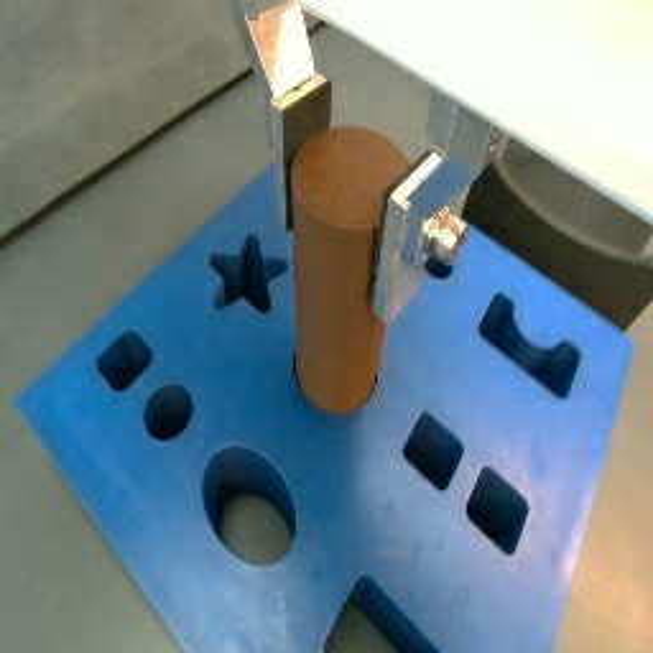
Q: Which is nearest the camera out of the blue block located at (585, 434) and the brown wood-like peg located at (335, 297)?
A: The brown wood-like peg.
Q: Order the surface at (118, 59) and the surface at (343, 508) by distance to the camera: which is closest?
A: The surface at (343, 508).
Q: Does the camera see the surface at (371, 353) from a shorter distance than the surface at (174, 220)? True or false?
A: True.
